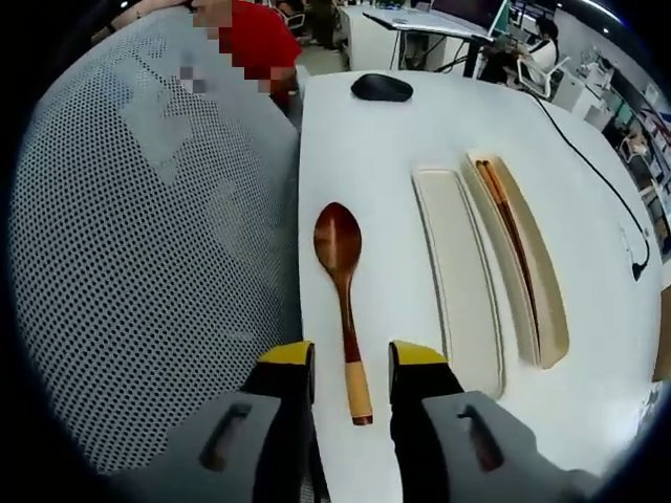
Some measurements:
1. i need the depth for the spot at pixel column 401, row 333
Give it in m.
I'd estimate 0.161 m.
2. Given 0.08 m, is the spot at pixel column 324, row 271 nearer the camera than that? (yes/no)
No.
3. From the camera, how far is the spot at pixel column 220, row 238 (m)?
0.145 m, roughly.
